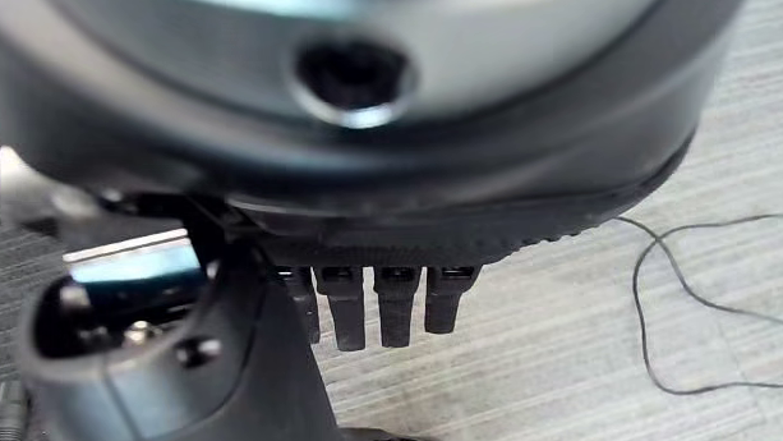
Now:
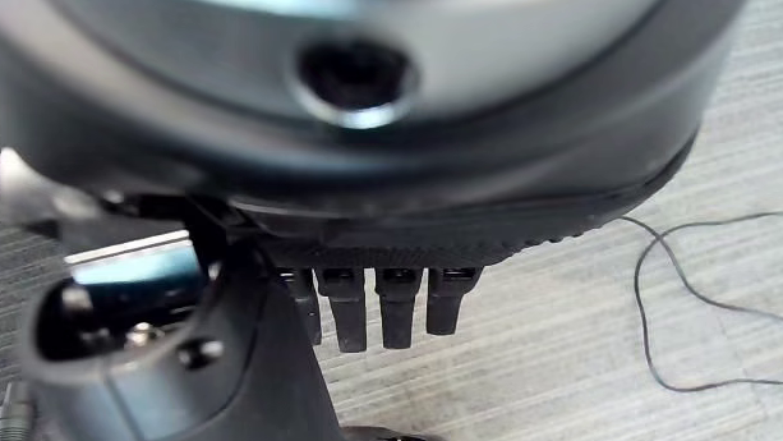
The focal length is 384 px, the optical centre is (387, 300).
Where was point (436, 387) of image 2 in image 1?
[433, 389]
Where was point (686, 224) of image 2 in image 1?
[685, 225]
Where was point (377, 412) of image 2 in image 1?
[374, 413]
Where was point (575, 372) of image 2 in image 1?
[573, 374]
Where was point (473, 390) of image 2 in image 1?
[470, 392]
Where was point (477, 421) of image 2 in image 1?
[474, 423]
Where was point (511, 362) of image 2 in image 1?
[509, 364]
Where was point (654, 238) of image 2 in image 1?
[653, 239]
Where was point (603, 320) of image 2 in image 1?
[601, 322]
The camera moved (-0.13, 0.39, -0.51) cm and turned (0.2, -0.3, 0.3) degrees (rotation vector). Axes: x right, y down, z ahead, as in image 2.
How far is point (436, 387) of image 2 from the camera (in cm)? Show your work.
In image 1: (433, 389)
Lens distortion: small
Corrected for the turn = (433, 389) rotated by (-0.2, 0.3, -0.3) degrees = (436, 390)
Parallax in y = 390 − 387 = 3 px, too small to triangulate
Depth ≈ 64.4 cm
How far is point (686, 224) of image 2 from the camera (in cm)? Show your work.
In image 1: (685, 225)
Lens distortion: small
Corrected for the turn = (685, 225) rotated by (-0.2, 0.3, -0.3) degrees = (688, 225)
Parallax in x = 688 − 686 = 2 px, too small to triangulate
Depth ≈ 69.6 cm
